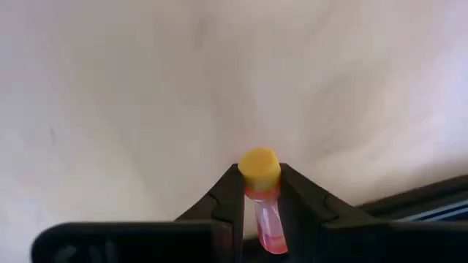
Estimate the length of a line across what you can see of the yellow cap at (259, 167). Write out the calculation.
Physical span: about 1.8 cm
Endpoints: (251, 149), (269, 188)
Span in pixels = sqrt((269 - 251)^2 + (188 - 149)^2) = 43 px
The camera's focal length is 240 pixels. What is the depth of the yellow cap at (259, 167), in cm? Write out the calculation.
Distance from the camera = focal length * physical span / span in pixels = 240 * 1.8 / 43 = 10.0 cm
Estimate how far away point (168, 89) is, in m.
0.108
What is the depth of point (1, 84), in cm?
9.1
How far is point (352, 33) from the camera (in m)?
0.112
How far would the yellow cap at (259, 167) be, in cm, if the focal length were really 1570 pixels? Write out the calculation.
Distance from the camera = focal length * physical span / span in pixels = 1570 * 1.8 / 43 = 65.7 cm
